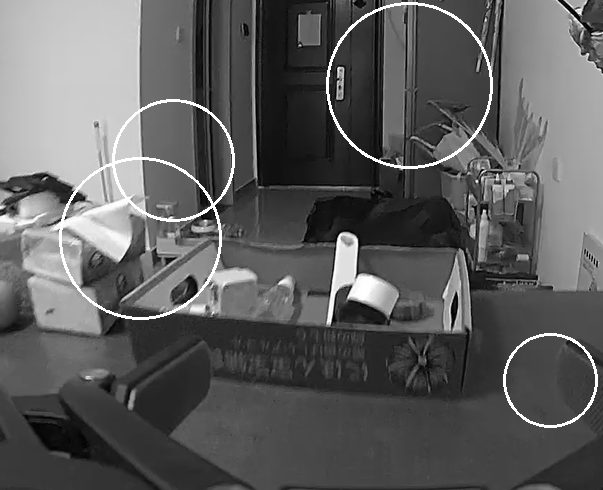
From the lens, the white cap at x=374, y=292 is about 0.49 m away.
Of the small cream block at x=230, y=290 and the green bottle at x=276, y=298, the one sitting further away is the green bottle.
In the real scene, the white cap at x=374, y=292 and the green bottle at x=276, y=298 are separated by 0.17 m, point to point.
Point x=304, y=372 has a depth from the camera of 0.47 m.
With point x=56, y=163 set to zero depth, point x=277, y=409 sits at -2.46 m.
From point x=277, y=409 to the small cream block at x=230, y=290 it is 0.13 m.
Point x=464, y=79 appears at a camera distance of 2.87 m.
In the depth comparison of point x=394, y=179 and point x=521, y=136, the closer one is point x=521, y=136.
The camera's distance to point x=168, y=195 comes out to 3.22 m.
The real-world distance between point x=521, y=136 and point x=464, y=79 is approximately 0.73 m.
